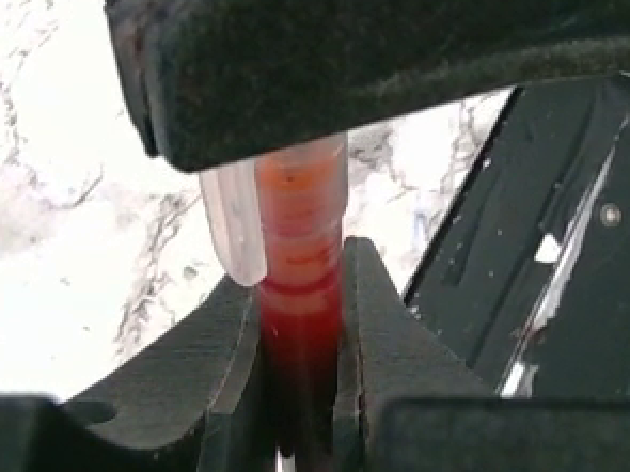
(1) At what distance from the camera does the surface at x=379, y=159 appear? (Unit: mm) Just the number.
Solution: 414
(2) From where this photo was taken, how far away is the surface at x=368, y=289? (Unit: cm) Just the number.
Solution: 11.5
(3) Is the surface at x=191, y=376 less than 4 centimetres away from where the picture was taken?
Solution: nope
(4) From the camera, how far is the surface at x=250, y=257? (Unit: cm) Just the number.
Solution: 9.0
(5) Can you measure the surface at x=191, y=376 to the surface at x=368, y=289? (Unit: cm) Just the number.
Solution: 3.5
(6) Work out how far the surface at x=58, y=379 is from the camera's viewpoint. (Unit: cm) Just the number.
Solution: 35.5
